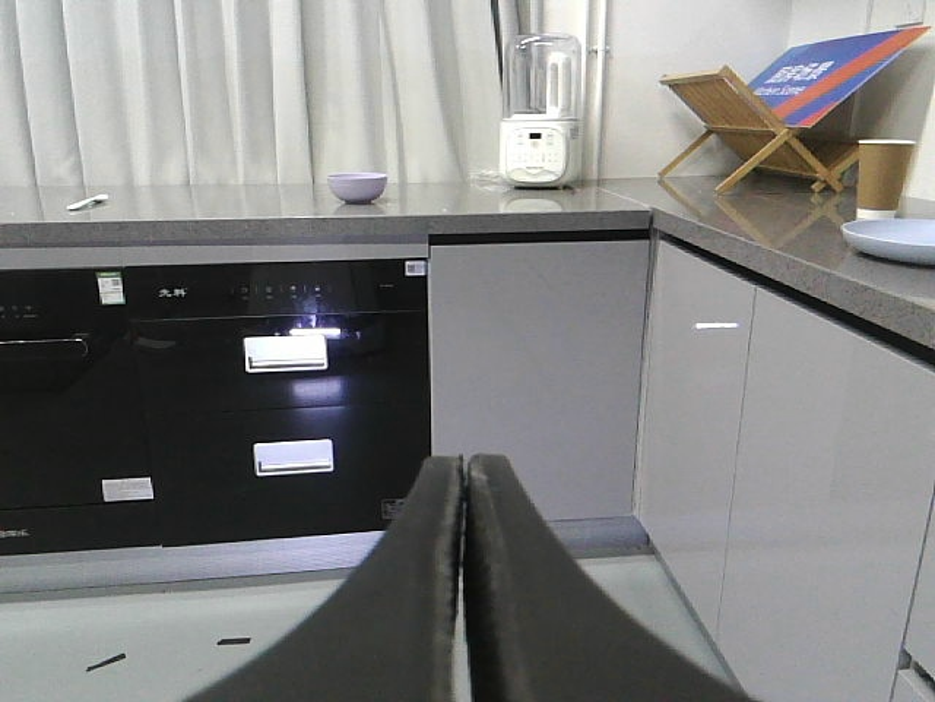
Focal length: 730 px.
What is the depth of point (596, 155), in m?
2.04
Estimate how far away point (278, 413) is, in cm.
153.1
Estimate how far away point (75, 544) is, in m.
1.57
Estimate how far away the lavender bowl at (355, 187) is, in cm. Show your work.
Actual span ≈ 11.1 cm
Opposite edges: (330, 187), (383, 187)
Span in pixels = 383 - 330 = 53 px
Distance from the camera = focal length · actual span / span in pixels = 730 · 11.1 / 53 = 152.9 cm
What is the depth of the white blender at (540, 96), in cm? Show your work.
Actual span ≈ 37.6 cm
Opposite edges: (540, 34), (540, 186)
Span in pixels = 186 - 34 = 152 px
Distance from the camera = focal length · actual span / span in pixels = 730 · 37.6 / 152 = 180.6 cm
